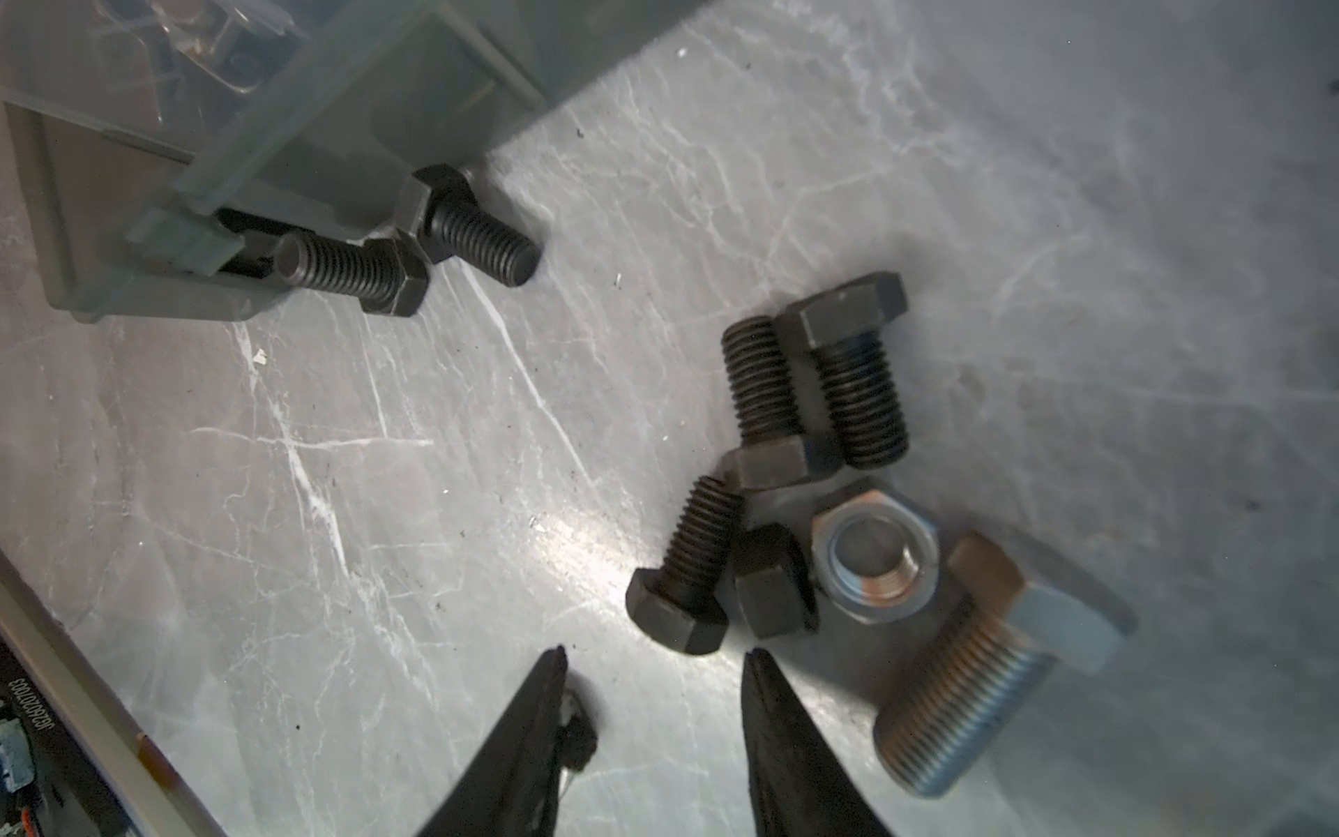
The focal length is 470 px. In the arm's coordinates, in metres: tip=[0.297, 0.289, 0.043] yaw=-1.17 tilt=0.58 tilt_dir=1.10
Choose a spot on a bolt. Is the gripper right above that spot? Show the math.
Bolt: pixel (671, 602)
Spot straight below the gripper: (663, 653)
Gap right in the image ≈ 0.001 m
Gap up in the image ≈ 0.010 m
Image right, in the arm's axes = (cos(yaw), sin(yaw)) = (cos(-1.17), sin(-1.17)) = (0.390, -0.921)
Image up, in the arm's axes = (-sin(yaw), cos(yaw)) = (0.921, 0.390)
Move = gap right × image right + gap up × image up = 0.001 × (0.390, -0.921) + 0.010 × (0.921, 0.390) = (0.010, 0.003) m
New position = tip + move = (0.297, 0.289) + (0.010, 0.003) = (0.307, 0.292) m
Length of the move = √(0.010² + 0.003²) = 0.010 m
Lined up (within 0.02 m)? 0.010 < 0.02, so yes
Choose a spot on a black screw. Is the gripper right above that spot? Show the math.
Black screw: pixel (471, 234)
Spot straight below the gripper: (663, 653)
Gap right in the image ≈ -0.056 m
Gap up in the image ≈ 0.092 m
Image right, in the arm's axes = (cos(yaw), sin(yaw)) = (cos(-1.17), sin(-1.17)) = (0.390, -0.921)
Image up, in the arm's axes = (-sin(yaw), cos(yaw)) = (0.921, 0.390)
Move = gap right × image right + gap up × image up = -0.056 × (0.390, -0.921) + 0.092 × (0.921, 0.390) = (0.063, 0.087) m
New position = tip + move = (0.297, 0.289) + (0.063, 0.087) = (0.360, 0.376) m
Length of the move = √(0.063² + 0.087²) = 0.107 m
Lined up (within 0.02 m)? 0.107 ≥ 0.02, so no
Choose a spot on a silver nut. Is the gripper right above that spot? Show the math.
Silver nut: pixel (876, 542)
Spot straight below the gripper: (663, 653)
Gap right in the image ≈ 0.042 m
Gap up in the image ≈ 0.022 m
Image right, in the arm's axes = (cos(yaw), sin(yaw)) = (cos(-1.17), sin(-1.17)) = (0.390, -0.921)
Image up, in the arm's axes = (-sin(yaw), cos(yaw)) = (0.921, 0.390)
Move = gap right × image right + gap up × image up = 0.042 × (0.390, -0.921) + 0.022 × (0.921, 0.390) = (0.037, -0.030) m
New position = tip + move = (0.297, 0.289) + (0.037, -0.030) = (0.334, 0.259) m
Length of the move = √(0.037² + (-0.030)²) = 0.048 m
Lined up (within 0.02 m)? 0.048 ≥ 0.02, so no
